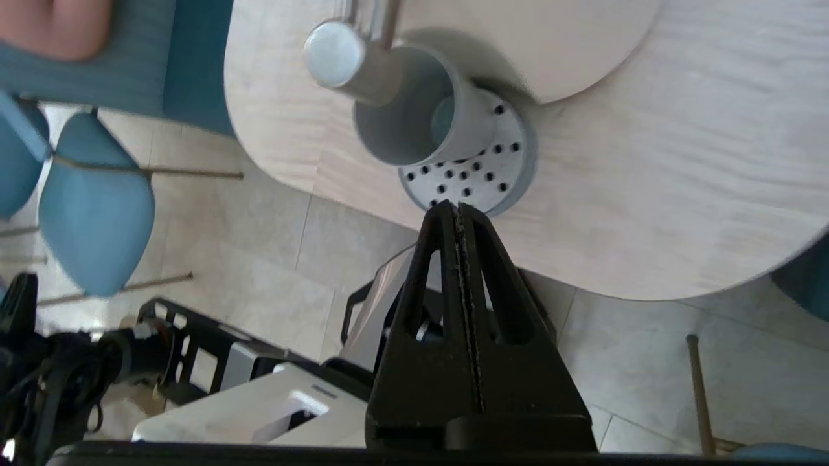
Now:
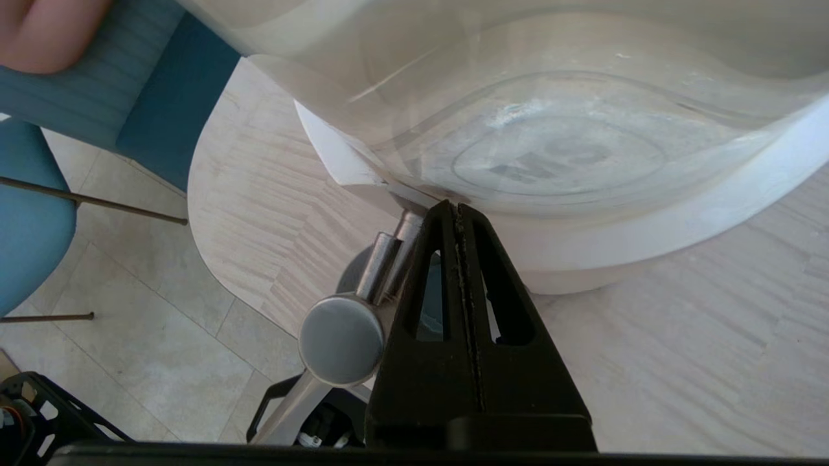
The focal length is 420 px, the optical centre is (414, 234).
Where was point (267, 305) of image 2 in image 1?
[318, 186]
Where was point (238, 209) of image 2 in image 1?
[274, 113]
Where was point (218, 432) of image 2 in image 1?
[319, 348]
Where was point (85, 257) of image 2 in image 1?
[170, 228]
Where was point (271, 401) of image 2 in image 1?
[353, 307]
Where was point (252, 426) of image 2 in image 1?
[343, 332]
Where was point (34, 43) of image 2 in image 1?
[68, 27]
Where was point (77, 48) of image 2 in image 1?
[103, 25]
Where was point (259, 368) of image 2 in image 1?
[339, 289]
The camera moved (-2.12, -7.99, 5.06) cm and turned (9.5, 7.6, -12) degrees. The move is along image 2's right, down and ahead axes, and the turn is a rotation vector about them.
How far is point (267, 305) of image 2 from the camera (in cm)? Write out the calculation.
Same point in image 1: (318, 186)
Lens distortion: small
Without the rotation = (318, 186) rotated by (-9.5, -7.6, 12) degrees = (264, 230)
Shift in y = 230 − 305 = -75 px
Pixels from centre = 230 − 234 = -4 px
Depth = (focal length × move down − pixels from centre × move ahead) / shift = (420 × (-7.99) − (-4) × 5.06) / (-75) = (-3355.8 − (-20.24)) / (-75) = -3335.56 / (-75) = 44.5 cm
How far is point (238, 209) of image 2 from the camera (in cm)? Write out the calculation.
Same point in image 1: (274, 113)
Lens distortion: small
Without the rotation = (274, 113) rotated by (-9.5, -7.6, 12) degrees = (238, 149)
Shift in y = 149 − 209 = -60 px
Pixels from centre = 149 − 234 = -85 px
Depth = (focal length × move down − pixels from centre × move ahead) / shift = (420 × (-7.99) − (-85) × 5.06) / (-60) = (-3355.8 − (-430.1)) / (-60) = -2925.7 / (-60) = 48.8 cm
